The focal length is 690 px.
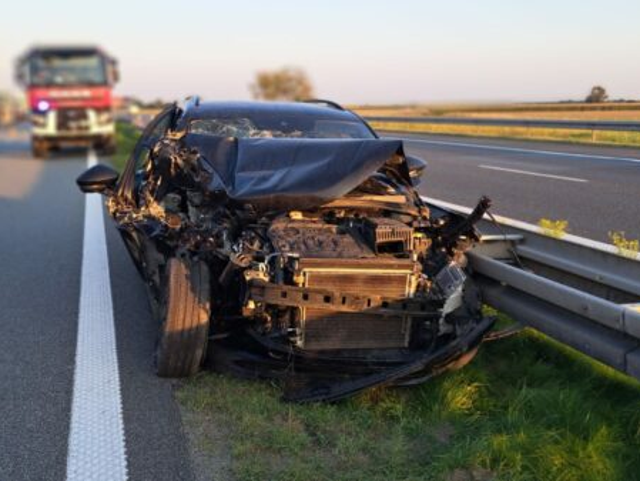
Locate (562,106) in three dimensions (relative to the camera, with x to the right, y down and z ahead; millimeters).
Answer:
(2095, -1161, 6076)

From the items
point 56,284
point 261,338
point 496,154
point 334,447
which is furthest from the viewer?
point 496,154

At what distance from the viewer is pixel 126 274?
6.39 metres

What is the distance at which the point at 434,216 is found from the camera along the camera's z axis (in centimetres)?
469

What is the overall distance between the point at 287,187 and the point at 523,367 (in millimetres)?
1766

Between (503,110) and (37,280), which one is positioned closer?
(37,280)

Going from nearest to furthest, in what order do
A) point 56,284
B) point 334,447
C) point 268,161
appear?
1. point 334,447
2. point 268,161
3. point 56,284

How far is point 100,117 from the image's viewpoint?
19967 millimetres

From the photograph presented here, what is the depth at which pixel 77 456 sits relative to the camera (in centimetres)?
315

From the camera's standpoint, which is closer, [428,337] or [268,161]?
[428,337]

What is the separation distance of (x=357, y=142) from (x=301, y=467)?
2.38 meters

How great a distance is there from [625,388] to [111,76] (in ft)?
62.3

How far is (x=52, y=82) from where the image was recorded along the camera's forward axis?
64.0 ft

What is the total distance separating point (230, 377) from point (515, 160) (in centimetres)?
994

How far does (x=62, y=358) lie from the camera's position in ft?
14.3

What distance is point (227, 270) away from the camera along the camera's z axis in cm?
384

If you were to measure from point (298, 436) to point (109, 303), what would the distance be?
2756mm

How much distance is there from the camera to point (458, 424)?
3481 millimetres

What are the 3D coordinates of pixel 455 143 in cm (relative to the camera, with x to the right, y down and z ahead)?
(301, -216, 1550)

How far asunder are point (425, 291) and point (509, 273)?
576 millimetres

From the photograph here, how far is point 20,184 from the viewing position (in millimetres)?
13927

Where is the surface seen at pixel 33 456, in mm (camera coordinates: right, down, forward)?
(-1332, 1001, 3153)
